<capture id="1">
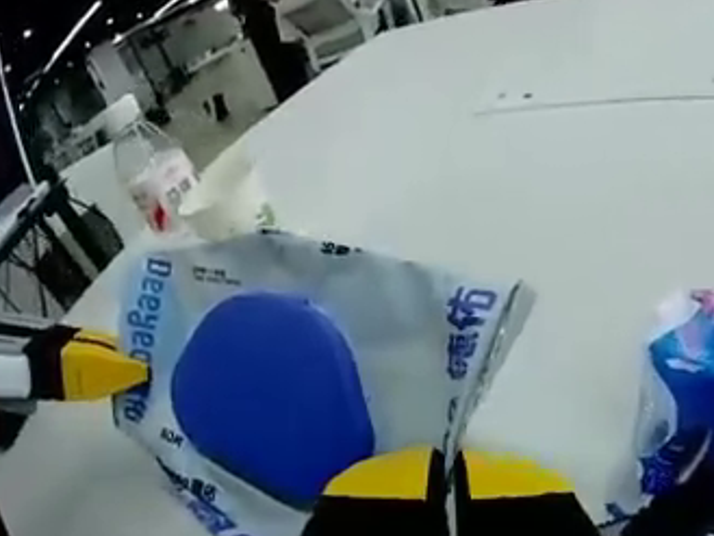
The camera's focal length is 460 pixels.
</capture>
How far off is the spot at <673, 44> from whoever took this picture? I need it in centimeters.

40.6 centimetres

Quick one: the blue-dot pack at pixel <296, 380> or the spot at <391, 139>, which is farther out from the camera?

the spot at <391, 139>

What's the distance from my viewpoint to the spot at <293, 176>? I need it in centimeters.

51.2 centimetres

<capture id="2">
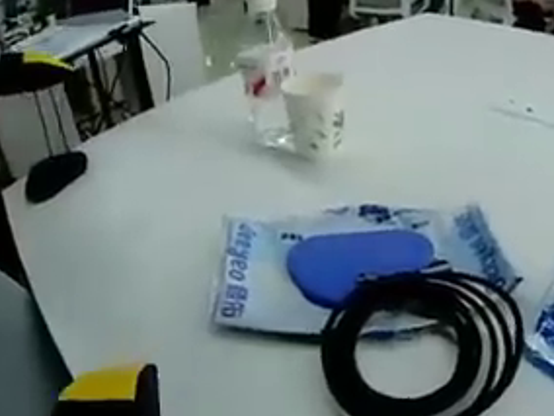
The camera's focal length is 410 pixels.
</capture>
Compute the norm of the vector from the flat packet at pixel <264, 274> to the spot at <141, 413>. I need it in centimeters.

22.4 centimetres

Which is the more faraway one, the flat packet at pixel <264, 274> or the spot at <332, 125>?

the spot at <332, 125>

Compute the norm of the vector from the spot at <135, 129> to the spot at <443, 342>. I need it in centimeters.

53.8 centimetres

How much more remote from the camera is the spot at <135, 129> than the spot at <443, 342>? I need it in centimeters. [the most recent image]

37.5 centimetres

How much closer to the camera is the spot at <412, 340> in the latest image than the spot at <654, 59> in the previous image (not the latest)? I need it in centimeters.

14.7 centimetres

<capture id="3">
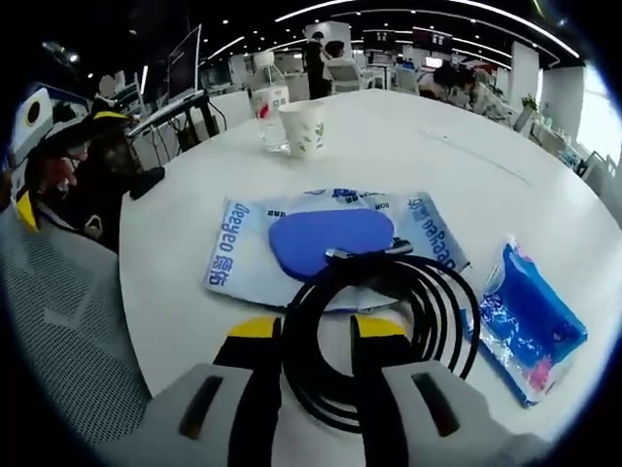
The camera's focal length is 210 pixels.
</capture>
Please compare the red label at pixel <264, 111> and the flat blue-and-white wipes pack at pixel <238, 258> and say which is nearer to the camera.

the flat blue-and-white wipes pack

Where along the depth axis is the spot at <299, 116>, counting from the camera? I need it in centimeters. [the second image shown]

42.0 centimetres

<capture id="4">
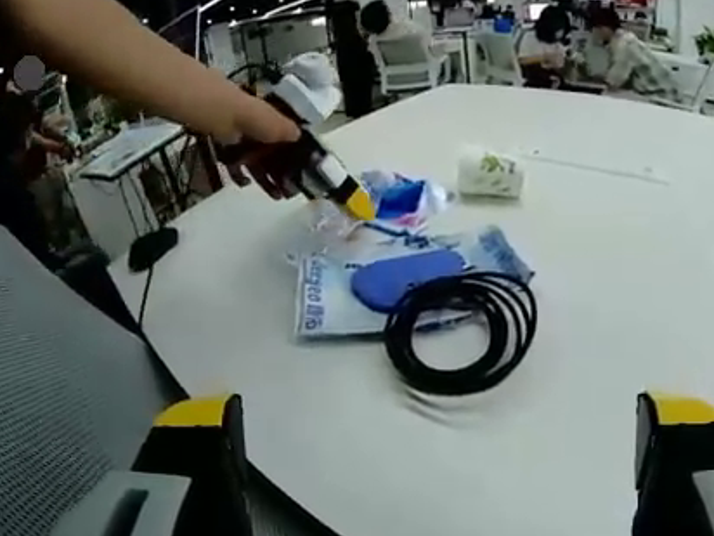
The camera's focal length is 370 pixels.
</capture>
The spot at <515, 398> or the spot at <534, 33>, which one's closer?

the spot at <515, 398>

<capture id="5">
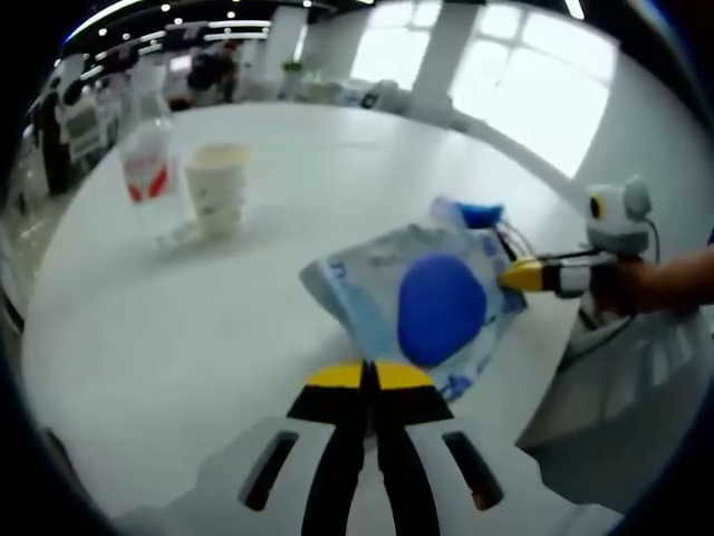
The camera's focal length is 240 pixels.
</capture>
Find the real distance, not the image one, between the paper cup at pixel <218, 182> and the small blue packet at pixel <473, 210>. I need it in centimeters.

34.5 centimetres

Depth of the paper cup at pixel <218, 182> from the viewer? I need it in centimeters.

17.4 centimetres

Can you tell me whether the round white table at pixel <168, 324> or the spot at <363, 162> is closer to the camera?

the round white table at pixel <168, 324>

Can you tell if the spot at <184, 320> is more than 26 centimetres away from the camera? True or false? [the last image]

false

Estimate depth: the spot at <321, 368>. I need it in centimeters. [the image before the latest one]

29.5 centimetres

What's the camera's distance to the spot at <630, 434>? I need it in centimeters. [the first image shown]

15.2 centimetres

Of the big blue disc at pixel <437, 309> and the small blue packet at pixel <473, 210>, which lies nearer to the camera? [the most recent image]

the big blue disc

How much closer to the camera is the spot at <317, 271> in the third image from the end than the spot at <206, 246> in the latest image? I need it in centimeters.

5.0 centimetres

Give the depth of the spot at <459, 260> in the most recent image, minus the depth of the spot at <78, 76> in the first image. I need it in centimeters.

-460.2 centimetres

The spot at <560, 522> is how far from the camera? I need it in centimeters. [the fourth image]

14.8 centimetres

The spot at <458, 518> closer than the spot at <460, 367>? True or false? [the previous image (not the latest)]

true

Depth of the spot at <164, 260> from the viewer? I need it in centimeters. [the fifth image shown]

17.1 centimetres

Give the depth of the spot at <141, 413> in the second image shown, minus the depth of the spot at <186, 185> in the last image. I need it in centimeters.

-17.8 centimetres

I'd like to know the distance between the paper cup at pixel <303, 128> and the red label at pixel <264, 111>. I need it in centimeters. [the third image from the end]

8.0 centimetres

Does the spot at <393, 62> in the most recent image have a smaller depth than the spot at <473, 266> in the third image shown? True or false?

false

